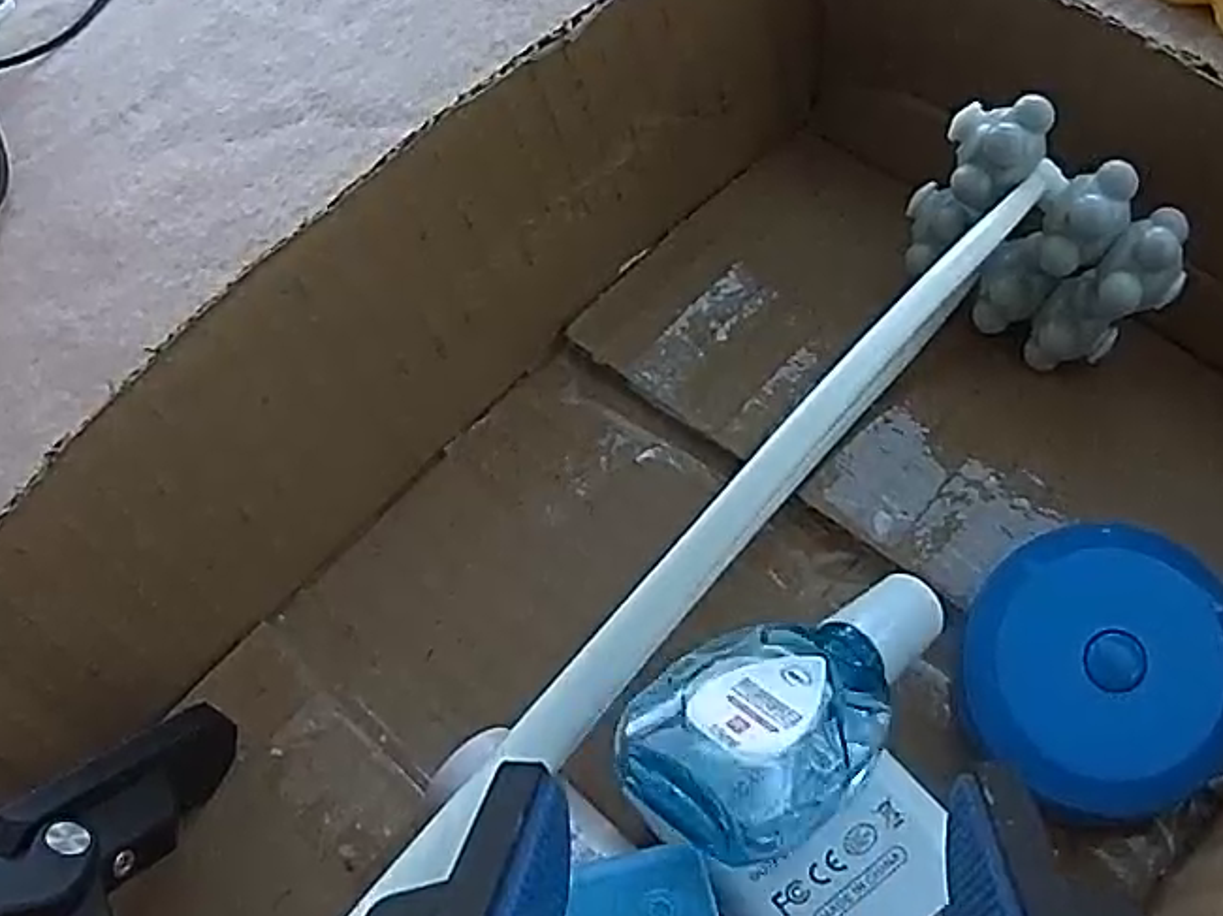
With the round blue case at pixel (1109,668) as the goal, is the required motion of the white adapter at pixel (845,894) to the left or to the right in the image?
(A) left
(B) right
B
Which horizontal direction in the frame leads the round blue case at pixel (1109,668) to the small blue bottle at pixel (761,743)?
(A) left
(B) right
A
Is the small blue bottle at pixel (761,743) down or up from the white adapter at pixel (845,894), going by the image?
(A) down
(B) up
B
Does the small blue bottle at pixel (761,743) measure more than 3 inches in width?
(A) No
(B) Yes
A
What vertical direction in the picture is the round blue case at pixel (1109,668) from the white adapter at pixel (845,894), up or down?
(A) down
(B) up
B
